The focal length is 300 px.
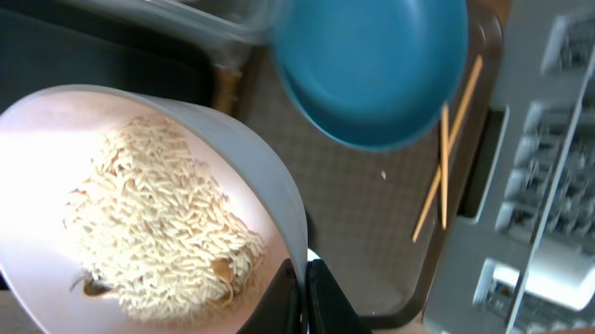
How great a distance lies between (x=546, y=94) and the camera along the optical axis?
0.33 m

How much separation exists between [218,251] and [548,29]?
0.43 metres

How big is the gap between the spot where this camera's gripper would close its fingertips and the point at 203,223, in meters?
0.06

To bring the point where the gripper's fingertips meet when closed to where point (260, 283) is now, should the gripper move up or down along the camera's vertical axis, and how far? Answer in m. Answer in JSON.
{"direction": "down", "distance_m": 0.019}

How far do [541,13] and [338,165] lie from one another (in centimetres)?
30.3

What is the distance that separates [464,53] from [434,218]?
202 millimetres

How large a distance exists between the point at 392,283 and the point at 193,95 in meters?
0.32

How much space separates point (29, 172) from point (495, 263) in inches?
16.76

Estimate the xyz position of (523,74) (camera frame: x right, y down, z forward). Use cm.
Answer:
(26.7, -11.1, 35.6)

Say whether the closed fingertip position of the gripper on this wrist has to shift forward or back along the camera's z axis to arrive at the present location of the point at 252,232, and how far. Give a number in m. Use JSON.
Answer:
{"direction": "forward", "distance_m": 0.042}

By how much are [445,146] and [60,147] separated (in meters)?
0.37

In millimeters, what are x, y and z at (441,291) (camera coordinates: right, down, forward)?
(190, 167, 403)

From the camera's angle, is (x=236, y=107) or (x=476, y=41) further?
(x=476, y=41)

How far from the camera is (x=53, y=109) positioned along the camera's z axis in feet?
0.32

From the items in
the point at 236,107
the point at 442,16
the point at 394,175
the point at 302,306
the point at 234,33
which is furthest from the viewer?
the point at 394,175

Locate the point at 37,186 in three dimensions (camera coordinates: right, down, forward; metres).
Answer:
(-0.102, 0.007, 0.116)

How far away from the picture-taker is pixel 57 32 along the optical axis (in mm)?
209

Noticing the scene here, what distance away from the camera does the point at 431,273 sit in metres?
0.39

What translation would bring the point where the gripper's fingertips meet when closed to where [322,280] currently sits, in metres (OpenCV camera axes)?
(0.007, -0.005, -0.018)

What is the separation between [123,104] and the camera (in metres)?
0.11

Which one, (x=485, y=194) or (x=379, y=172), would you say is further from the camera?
(x=485, y=194)

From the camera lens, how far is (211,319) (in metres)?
0.14

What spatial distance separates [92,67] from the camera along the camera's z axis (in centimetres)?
22.1

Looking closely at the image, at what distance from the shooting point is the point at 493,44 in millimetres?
374

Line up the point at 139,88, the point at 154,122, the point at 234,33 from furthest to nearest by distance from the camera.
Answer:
the point at 139,88
the point at 234,33
the point at 154,122

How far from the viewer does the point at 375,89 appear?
1.044ft
